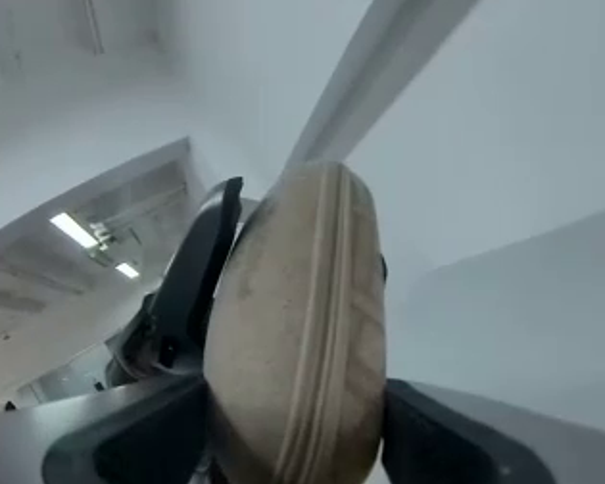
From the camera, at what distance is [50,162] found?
147.2 centimetres

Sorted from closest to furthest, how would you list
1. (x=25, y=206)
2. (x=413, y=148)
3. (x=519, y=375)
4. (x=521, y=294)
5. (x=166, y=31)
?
(x=519, y=375)
(x=521, y=294)
(x=413, y=148)
(x=25, y=206)
(x=166, y=31)

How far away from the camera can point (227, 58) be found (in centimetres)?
131.6

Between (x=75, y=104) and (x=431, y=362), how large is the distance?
8.146 ft

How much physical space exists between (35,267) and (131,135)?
4.26 m

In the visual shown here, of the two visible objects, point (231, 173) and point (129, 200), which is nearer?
point (231, 173)

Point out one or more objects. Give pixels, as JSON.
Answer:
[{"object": "case", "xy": [294, 344]}]

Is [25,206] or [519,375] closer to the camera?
[519,375]

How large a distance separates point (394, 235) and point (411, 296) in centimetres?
34.4

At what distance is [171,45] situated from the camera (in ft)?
5.80

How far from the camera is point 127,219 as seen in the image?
367.2 cm

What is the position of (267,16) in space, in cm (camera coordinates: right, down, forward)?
(-12.4, -86.8, 94.2)

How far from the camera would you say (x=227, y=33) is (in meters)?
1.20

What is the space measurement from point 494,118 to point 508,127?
1.82 inches

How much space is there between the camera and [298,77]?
101.2cm

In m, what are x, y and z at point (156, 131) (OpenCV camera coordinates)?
(-0.990, -0.757, 1.768)

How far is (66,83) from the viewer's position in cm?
161.3

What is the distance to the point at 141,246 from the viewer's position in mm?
4907
